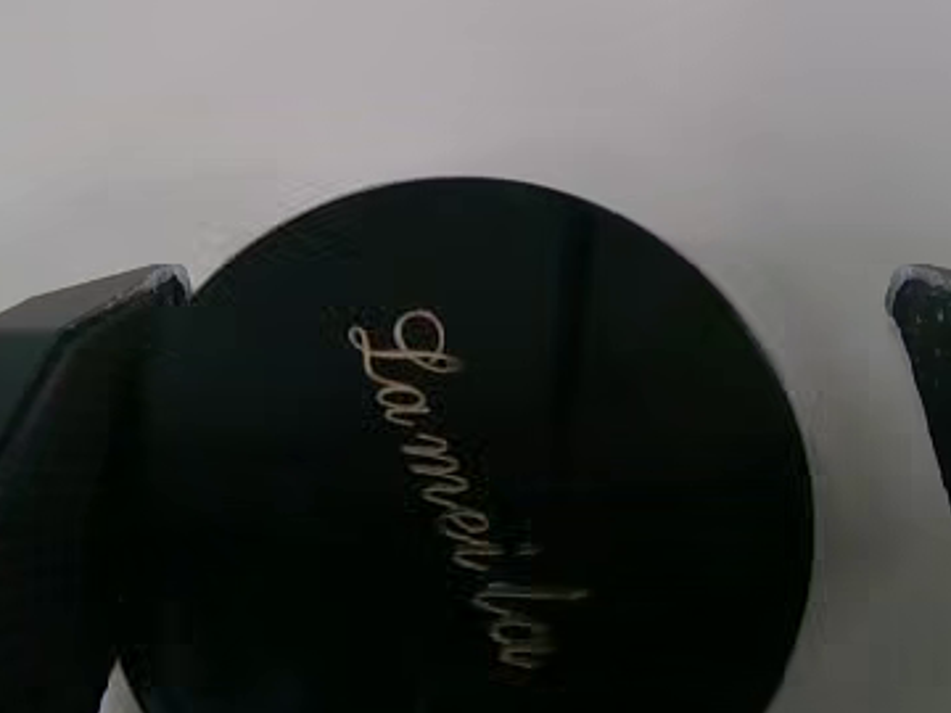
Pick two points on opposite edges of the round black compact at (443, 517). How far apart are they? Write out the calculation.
Physical span ≈ 4.9 cm
Opposite edges: (130, 517), (809, 517)
Span in the image = 809 - 130 = 679 px
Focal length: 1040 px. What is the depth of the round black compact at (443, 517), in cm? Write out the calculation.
Distance = focal length * physical span / span in the image = 1040 * 4.9 / 679 = 7.5 cm
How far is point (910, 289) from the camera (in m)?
0.096
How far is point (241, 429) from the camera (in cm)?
7.8
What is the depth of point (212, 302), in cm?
7.7
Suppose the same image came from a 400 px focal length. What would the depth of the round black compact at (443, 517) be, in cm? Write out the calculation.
Distance = focal length * physical span / span in the image = 400 * 4.9 / 679 = 2.9 cm
